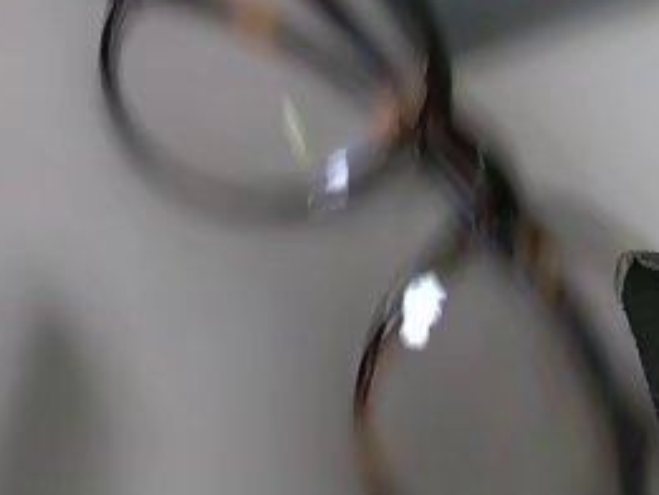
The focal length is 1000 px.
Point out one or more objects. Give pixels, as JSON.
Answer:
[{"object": "glasses", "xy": [468, 165]}]

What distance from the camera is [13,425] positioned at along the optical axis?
128 mm

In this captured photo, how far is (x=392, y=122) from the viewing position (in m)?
0.169

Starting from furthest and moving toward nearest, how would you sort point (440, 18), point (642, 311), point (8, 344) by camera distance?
point (440, 18) → point (8, 344) → point (642, 311)

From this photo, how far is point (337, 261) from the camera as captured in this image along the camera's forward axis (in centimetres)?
15.6

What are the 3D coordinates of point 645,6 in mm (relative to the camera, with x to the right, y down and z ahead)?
(58, -45, 196)

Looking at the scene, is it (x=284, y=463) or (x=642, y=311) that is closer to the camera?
(x=642, y=311)

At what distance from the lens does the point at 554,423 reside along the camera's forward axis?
155 mm

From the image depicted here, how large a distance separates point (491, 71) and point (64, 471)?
10.1 centimetres

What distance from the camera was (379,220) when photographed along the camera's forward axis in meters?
0.161

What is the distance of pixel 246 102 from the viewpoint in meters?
0.163

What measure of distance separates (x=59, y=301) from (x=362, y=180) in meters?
0.053

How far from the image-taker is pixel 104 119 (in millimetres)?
154

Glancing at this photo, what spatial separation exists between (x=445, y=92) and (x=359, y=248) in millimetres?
29

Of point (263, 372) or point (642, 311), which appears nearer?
point (642, 311)

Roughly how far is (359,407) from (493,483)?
22 millimetres

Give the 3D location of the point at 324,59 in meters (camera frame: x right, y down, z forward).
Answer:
(-0.001, -0.032, 0.171)

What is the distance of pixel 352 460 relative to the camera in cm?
14.3
